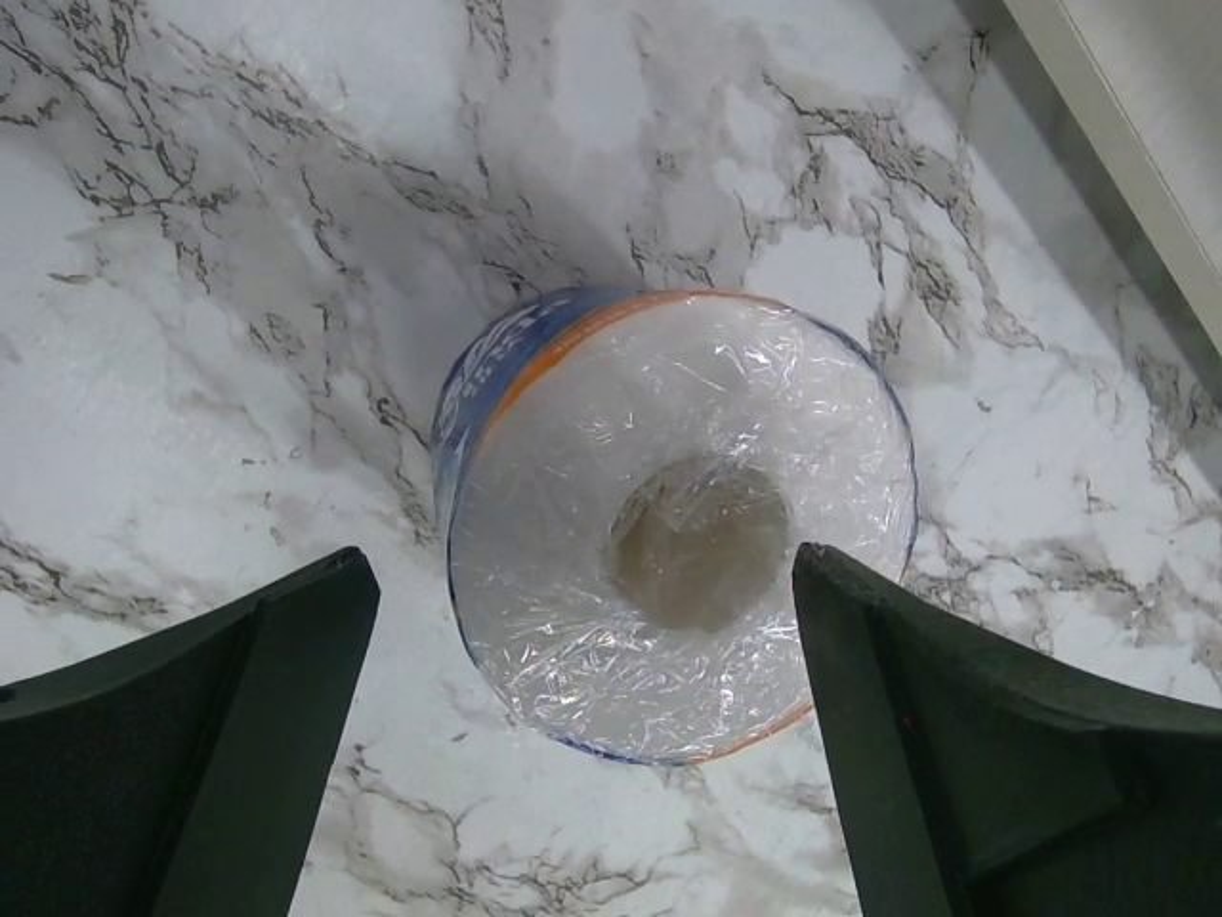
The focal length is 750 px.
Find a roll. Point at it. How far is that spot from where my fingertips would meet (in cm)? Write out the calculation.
Where the fingertips would meet: at (581, 561), depth: about 14.9 cm
Roll: at (646, 447), depth: about 14.4 cm
Ahead = object depth - fingertip depth = 14.4 - 14.9 = -0.5 cm
Right of the fingertips: about 1.3 cm
Down from the fingertips: about -2.2 cm
Total distance = sqrt(ahead^2 + right^2 + down^2) = sqrt((-0.5)^2 + 1.3^2 + (-2.2)^2) = 2.6 cm
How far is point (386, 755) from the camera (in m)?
0.28
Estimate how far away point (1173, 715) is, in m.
0.07
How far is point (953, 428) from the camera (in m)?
0.30
